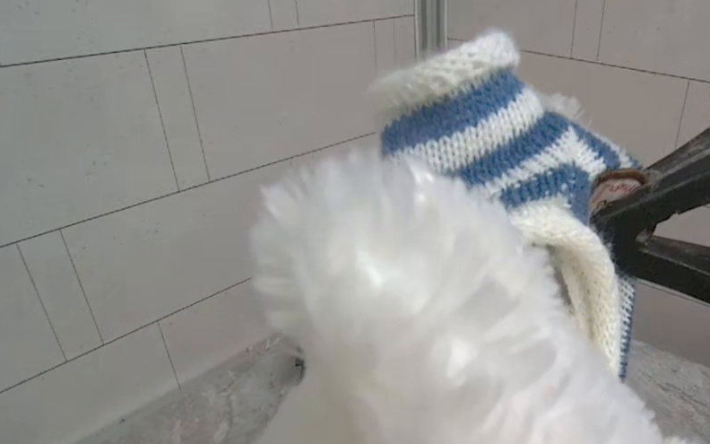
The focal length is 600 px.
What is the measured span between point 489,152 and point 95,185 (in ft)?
1.929

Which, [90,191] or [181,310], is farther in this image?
[181,310]

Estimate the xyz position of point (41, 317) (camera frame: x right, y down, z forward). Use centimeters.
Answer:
(-29.2, 9.5, 66.4)

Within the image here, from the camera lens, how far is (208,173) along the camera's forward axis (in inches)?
29.81

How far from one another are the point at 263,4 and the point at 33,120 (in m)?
0.260

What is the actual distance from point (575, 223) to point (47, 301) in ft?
2.037

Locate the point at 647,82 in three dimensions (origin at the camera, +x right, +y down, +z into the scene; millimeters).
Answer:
(361, -162, 731)

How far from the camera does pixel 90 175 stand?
0.675 m

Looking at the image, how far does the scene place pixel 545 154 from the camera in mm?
165

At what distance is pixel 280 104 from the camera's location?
2.640ft

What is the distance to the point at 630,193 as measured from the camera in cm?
18.3

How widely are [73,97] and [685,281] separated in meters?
0.596

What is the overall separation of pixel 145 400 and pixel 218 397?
90mm

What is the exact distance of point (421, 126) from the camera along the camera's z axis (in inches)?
6.31

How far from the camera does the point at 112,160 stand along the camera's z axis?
2.246ft

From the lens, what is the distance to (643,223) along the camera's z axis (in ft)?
0.589

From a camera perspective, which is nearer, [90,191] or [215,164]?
[90,191]

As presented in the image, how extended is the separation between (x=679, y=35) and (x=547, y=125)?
64.2cm

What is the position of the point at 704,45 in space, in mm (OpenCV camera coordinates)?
(400, -191, 673)

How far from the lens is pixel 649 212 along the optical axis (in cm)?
17.8
